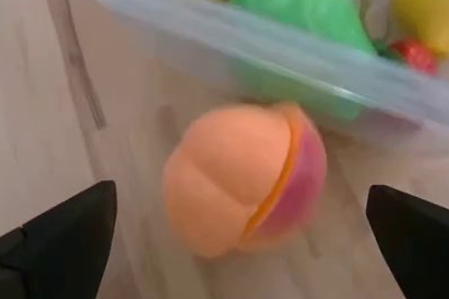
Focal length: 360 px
<question>In an unaltered print of this photo, which half, left or right, should you tell a friend to check for the tupperware at (320, 67)?</question>
<answer>right</answer>
<question>If this image were mirrored top-to-bottom, would the red berry at (418, 57) then be to the left or right of the tupperware at (320, 67)?</question>
<answer>right</answer>
<question>Is the red berry at (418, 57) lost if only the left half of the frame is kept?</question>
<answer>yes</answer>
